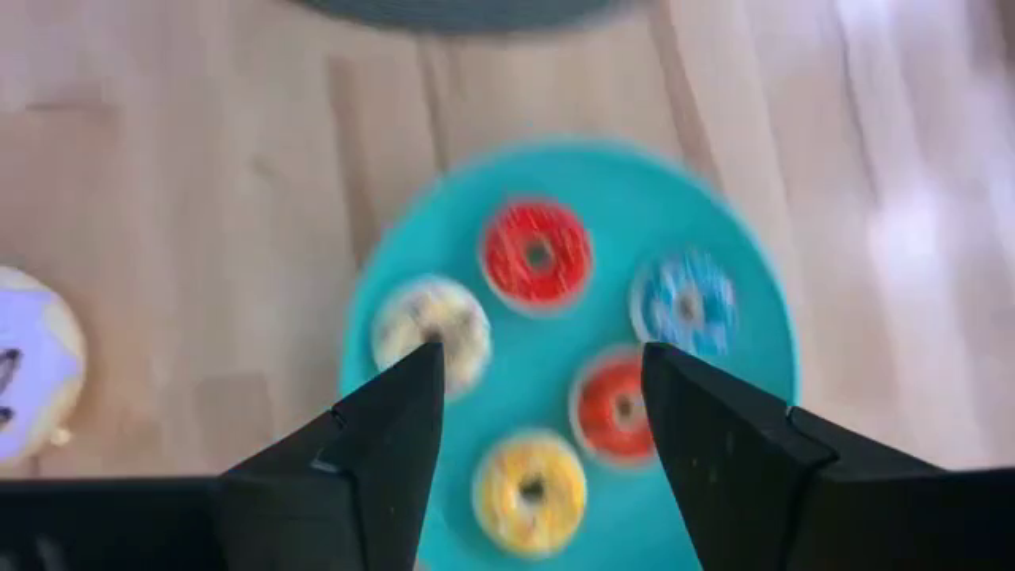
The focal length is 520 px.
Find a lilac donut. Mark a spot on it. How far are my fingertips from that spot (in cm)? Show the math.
Where the fingertips would meet: pixel (554, 370), depth ≈ 10.9 cm
Lilac donut: pixel (40, 330), depth ≈ 18.5 cm
Ahead = object depth - fingertip depth = 18.5 - 10.9 = 7.6 cm
Right of the fingertips ≈ -17.9 cm
Down from the fingertips ≈ -0.1 cm
Distance = √(ahead² + right² + down²) = √(7.6² + (-17.9)² + (-0.1)²) = 19.4 cm
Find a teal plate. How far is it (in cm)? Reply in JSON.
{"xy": [651, 211], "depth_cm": 23.4}
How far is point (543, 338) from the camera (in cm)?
23.1
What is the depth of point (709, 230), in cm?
23.0
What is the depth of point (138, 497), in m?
0.034
